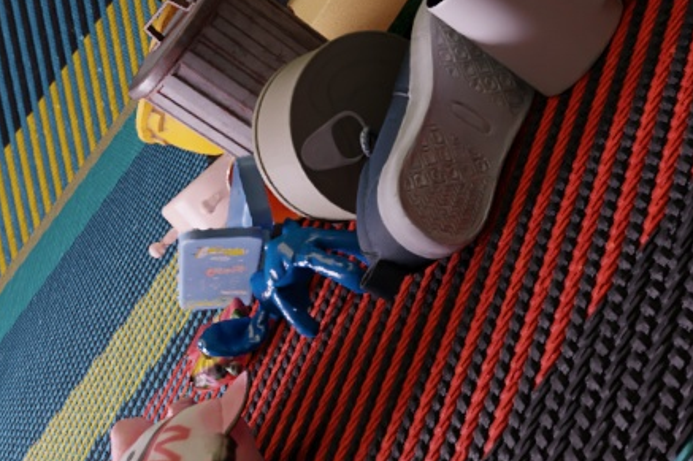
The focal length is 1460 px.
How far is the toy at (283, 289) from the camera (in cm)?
103.7
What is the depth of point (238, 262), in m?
1.29
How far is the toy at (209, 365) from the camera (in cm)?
114.3
